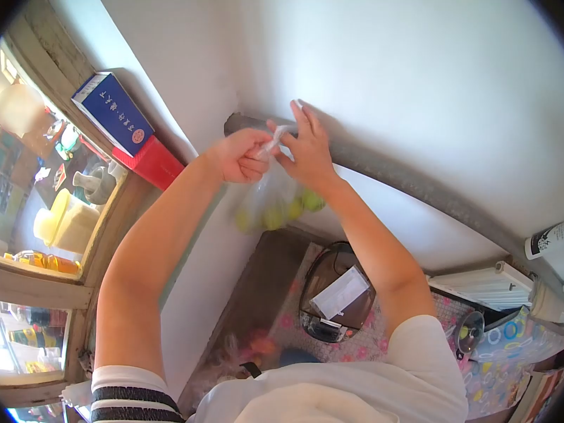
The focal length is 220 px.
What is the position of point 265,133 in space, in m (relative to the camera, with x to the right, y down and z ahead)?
(-0.026, -0.127, 0.337)

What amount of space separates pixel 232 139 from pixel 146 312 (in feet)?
0.857

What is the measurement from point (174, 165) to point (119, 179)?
0.613 ft

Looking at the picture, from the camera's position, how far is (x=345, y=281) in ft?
2.246

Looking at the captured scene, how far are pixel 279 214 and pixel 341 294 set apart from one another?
0.358 metres

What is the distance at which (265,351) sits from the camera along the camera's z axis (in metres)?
1.212

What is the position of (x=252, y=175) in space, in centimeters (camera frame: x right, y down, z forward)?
(-4.7, -5.7, 34.1)

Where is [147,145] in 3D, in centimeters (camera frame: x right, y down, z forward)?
(-24.1, -12.2, 32.4)

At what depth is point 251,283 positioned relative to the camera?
1.273 metres

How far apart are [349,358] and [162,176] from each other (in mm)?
997

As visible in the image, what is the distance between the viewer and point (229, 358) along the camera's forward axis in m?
1.151

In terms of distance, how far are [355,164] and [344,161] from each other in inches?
0.88

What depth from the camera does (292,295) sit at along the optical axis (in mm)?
879

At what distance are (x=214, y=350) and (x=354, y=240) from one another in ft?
4.385

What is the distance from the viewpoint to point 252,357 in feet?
3.907

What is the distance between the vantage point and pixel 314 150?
34.9cm

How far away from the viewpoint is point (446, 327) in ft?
2.493

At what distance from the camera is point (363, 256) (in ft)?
1.129
